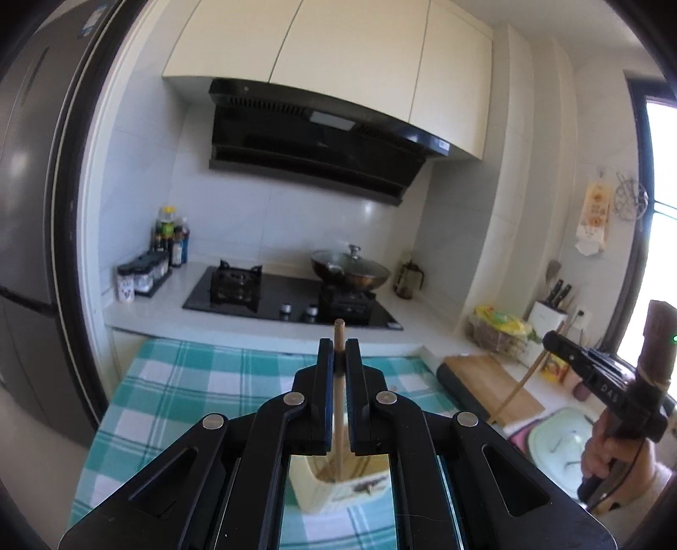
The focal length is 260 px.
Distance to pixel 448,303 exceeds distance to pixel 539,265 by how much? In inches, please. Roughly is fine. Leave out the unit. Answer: 10
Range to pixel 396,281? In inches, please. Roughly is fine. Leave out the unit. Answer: 54
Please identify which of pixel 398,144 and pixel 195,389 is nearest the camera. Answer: pixel 195,389
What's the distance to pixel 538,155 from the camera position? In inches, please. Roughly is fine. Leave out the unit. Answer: 30
